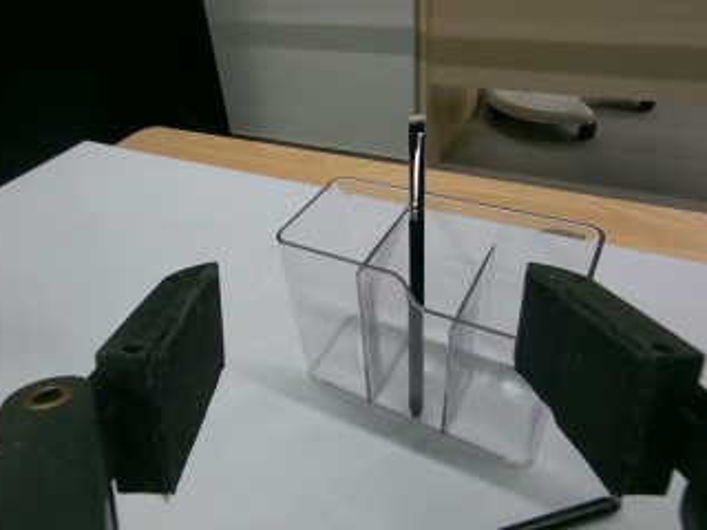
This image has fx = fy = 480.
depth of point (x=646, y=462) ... 7.3 cm.
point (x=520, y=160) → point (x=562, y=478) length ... 158.6 cm.
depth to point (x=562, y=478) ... 22.4 cm.
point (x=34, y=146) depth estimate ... 122.7 cm.
